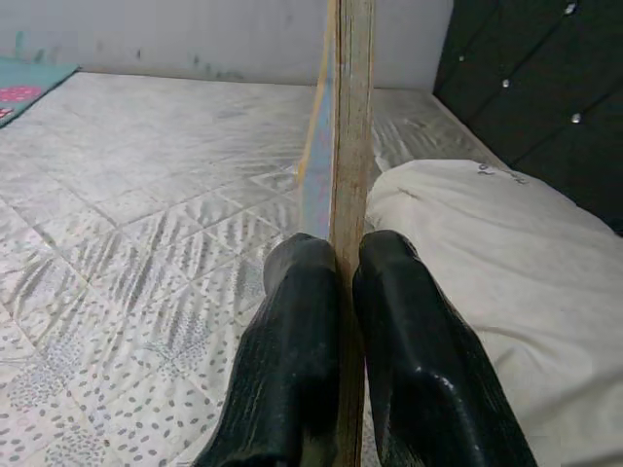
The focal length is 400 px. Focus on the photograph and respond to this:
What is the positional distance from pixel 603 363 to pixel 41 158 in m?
1.004

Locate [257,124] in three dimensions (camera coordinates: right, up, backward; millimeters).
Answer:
(-151, 287, -1065)

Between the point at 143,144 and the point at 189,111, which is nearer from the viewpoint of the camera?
the point at 143,144

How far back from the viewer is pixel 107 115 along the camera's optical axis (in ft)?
3.397

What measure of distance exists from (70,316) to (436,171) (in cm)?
58.1

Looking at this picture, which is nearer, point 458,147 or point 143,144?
point 143,144

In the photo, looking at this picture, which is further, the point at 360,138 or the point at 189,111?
the point at 189,111

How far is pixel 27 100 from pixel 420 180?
3.477ft

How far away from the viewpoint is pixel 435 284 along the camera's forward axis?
0.241 feet

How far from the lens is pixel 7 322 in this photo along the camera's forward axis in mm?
500

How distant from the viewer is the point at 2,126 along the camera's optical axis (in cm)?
93.5

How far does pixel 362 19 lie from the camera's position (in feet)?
0.289

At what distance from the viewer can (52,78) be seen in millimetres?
1200

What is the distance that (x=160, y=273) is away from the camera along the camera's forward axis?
1.930 ft

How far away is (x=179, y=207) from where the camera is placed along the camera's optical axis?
2.390 feet

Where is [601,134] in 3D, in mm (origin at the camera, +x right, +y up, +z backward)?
(528, 176, -726)

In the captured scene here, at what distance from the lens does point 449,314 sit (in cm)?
6.8

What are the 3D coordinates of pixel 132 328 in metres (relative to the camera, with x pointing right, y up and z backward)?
(-0.232, -0.126, -0.506)

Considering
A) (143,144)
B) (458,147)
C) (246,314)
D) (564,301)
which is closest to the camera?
(564,301)

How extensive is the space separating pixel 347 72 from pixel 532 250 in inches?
17.68

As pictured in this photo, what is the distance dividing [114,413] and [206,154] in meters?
0.612

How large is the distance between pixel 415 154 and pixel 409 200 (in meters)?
0.427

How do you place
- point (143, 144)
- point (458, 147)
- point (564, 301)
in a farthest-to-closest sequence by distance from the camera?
1. point (458, 147)
2. point (143, 144)
3. point (564, 301)
